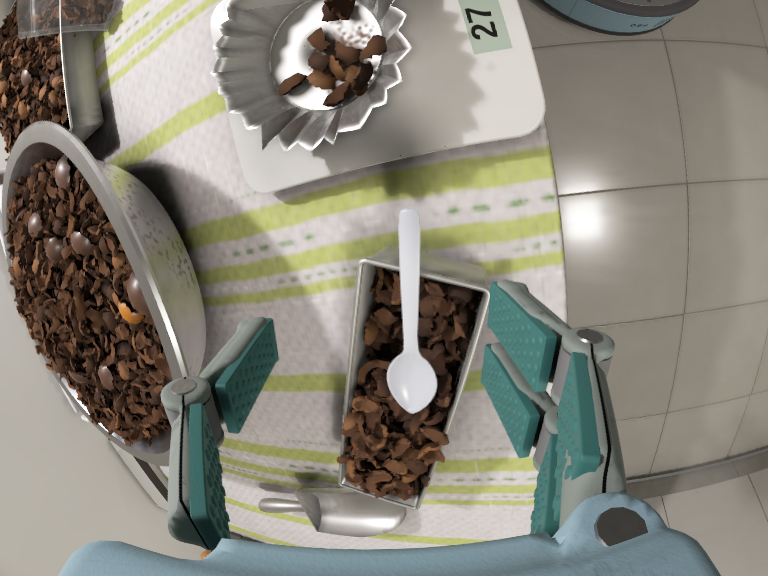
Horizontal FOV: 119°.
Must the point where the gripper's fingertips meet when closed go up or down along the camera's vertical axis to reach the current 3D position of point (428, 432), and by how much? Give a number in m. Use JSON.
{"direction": "down", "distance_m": 0.085}

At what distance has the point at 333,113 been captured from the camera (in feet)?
0.72

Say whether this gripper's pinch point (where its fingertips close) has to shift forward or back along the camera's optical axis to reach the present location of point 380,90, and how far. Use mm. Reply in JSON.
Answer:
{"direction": "forward", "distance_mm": 61}

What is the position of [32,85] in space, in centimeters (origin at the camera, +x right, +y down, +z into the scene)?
(-44.4, -25.6, 26.2)

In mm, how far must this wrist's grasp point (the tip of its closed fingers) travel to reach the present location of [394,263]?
108

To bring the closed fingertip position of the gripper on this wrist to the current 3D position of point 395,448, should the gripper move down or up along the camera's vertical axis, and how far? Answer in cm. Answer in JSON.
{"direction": "down", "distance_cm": 10.1}

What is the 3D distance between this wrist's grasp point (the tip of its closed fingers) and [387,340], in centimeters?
14.2

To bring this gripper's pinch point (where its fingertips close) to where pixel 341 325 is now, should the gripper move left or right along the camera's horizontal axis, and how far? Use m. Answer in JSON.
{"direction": "left", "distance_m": 0.035}

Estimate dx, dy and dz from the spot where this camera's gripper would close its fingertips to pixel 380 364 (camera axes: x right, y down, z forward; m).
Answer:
(-0.002, 0.033, 0.142)

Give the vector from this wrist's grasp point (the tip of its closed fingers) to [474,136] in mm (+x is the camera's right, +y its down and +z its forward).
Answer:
(56, -115, 77)

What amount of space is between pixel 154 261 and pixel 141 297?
31mm

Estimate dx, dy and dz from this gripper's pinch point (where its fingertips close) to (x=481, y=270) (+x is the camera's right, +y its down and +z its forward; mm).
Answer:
(67, -35, 114)

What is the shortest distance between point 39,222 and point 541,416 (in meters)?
0.45

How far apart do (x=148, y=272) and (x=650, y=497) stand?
1.70 metres

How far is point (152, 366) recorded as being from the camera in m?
0.31

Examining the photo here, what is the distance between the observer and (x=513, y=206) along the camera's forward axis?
0.761ft

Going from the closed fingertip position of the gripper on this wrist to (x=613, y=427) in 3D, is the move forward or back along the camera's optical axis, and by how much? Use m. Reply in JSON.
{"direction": "back", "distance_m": 0.070}

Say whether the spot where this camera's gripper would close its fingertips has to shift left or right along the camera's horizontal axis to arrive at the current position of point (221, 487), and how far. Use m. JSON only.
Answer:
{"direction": "left", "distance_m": 0.038}

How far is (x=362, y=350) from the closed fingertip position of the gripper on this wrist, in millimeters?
152

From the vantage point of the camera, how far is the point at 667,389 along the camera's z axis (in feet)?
3.21
